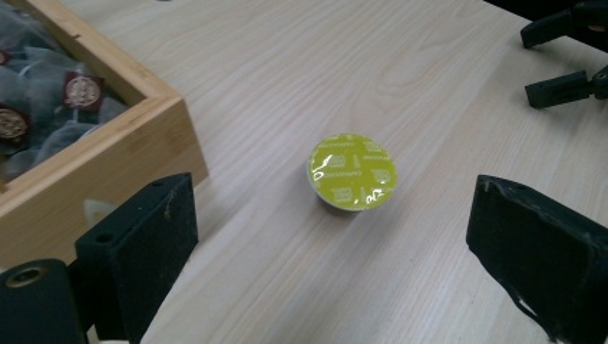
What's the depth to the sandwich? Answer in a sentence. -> I can't tell, because I don't see any sandwich.
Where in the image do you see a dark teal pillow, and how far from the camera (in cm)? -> I don't see a dark teal pillow.
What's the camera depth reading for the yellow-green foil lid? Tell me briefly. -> Looks like 18.6 cm.
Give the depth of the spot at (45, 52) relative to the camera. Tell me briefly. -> About 19.4 cm.
